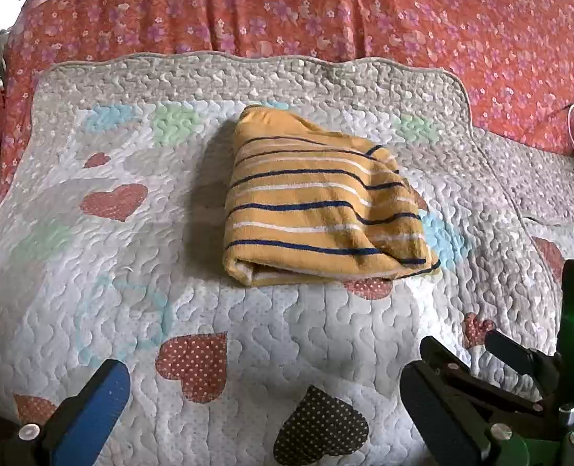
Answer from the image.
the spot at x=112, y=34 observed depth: 44 cm
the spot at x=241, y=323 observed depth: 25 cm
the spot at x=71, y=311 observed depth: 24 cm
